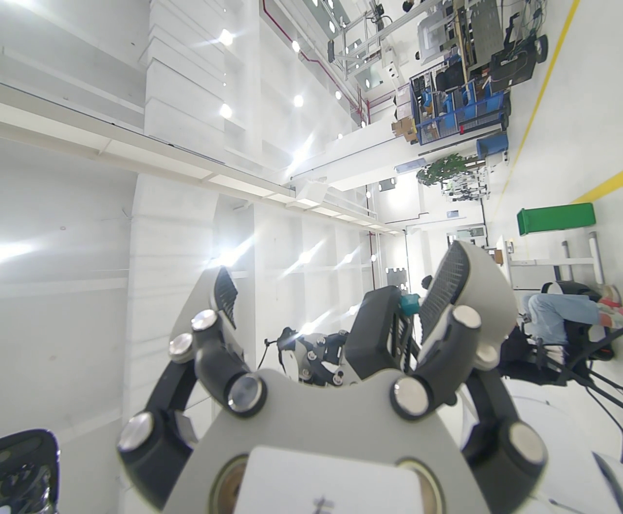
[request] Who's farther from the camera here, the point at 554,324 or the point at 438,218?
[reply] point at 438,218
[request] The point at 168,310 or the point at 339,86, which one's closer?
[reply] point at 168,310
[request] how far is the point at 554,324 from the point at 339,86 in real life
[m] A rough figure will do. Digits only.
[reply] 7.7
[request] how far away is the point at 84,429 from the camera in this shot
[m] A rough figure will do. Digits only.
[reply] 3.5
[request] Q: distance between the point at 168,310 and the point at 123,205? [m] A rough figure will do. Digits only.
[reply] 2.1
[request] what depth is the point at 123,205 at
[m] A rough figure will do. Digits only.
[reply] 4.0
